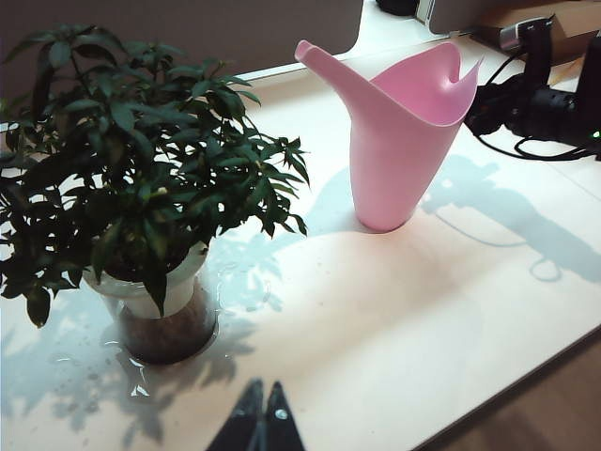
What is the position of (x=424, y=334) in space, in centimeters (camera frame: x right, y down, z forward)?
(13.6, 12.5, 49.8)

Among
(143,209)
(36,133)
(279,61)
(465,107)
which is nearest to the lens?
(143,209)

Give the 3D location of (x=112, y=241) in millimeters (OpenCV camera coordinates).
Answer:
(-91, 7, 199)

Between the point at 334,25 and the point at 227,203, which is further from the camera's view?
the point at 334,25

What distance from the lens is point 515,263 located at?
22.88 inches

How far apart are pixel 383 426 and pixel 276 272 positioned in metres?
0.218

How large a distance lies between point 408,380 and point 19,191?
393 millimetres

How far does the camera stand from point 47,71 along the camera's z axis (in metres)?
0.241

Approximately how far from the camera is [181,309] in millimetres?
422

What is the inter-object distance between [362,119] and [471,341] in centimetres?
28.3

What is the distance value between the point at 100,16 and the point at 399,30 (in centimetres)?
72.6

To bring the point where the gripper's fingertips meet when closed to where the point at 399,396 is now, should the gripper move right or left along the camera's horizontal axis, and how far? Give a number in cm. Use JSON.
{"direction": "right", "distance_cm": 10.4}

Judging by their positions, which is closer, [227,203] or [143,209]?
[143,209]

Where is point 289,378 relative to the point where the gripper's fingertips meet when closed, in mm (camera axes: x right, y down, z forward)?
(-11, 123, 357)

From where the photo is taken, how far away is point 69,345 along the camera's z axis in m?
0.462

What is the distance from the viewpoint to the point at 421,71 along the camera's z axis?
0.536 m

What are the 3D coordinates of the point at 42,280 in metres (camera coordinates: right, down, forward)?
(-0.162, 0.033, 0.262)

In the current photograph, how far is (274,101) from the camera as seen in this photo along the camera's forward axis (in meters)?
0.825

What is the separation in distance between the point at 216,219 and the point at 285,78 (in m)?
0.709

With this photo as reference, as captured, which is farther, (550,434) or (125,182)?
(550,434)

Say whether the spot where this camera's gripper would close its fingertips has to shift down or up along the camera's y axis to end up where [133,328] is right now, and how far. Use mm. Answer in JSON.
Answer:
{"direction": "down", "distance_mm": 62}

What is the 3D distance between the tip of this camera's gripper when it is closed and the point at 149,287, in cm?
14.4

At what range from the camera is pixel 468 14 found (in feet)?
3.457

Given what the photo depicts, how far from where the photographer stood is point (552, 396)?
47.9cm

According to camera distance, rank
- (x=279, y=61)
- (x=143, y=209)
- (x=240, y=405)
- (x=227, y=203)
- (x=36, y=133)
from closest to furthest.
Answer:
(x=143, y=209), (x=227, y=203), (x=36, y=133), (x=240, y=405), (x=279, y=61)

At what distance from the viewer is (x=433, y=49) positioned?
20.76 inches

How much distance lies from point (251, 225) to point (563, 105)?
0.405m
